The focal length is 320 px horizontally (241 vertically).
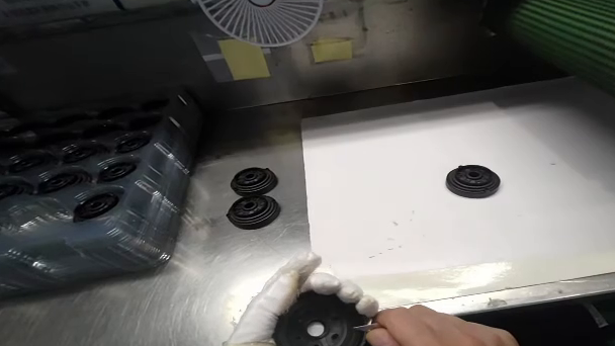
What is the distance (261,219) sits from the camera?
0.391 m

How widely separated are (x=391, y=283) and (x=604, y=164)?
334 millimetres

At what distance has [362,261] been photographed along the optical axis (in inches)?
12.42

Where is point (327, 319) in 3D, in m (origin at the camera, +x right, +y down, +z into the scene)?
(0.014, 0.140, 0.220)

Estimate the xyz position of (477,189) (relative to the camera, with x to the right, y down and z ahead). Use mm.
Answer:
(201, 25, 349)

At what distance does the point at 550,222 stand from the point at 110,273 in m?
0.480

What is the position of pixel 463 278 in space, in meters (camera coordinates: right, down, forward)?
(0.147, 0.131, 0.272)

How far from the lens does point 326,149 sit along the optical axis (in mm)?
506

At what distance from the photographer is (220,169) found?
532mm

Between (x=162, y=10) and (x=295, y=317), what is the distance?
67.5 centimetres

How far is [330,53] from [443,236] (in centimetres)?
47.9

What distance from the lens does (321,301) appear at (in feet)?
0.744

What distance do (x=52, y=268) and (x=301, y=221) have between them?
0.862 feet

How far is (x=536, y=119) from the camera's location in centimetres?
45.5

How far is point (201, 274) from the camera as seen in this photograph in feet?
1.160

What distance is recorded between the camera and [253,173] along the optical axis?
0.461m

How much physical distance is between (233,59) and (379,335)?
23.71 inches

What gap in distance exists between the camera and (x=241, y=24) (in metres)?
0.432
